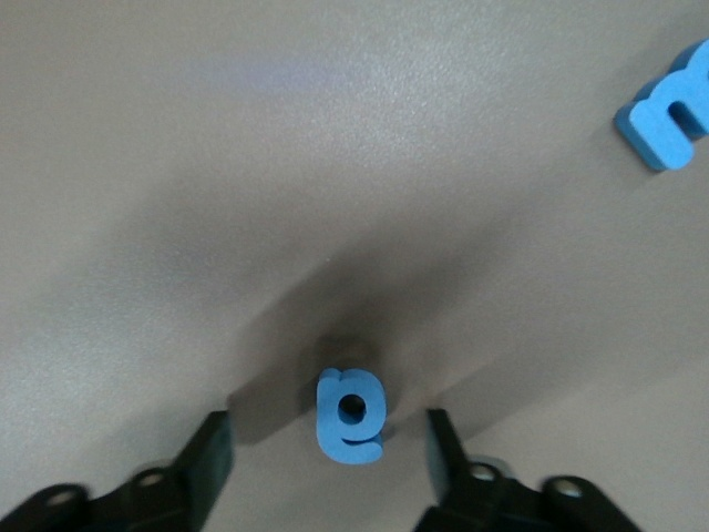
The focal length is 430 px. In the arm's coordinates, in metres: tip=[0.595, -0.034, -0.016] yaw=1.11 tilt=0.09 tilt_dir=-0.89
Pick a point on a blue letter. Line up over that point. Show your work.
Blue letter: pixel (351, 413)
Going straight down, the gripper lands at: (329, 423)
Error right in the picture: about 0.009 m
Error up in the picture: about 0.016 m
Picture right, in the arm's axes = (cos(yaw), sin(yaw)) = (cos(1.11), sin(1.11)) = (0.445, 0.896)
Picture up, in the arm's axes = (-sin(yaw), cos(yaw)) = (-0.896, 0.445)
Move = error right * picture right + error up * picture up = 0.009 * (0.445, 0.896) + 0.016 * (-0.896, 0.445) = (-0.010, 0.015) m
Goal = tip + move = (0.595, -0.034) + (-0.010, 0.015) = (0.585, -0.019) m
Distance to move = sqrt((-0.010)^2 + 0.015^2) = 0.018 m
Lined up already (within 0.02 m)? 0.018 < 0.02, so yes
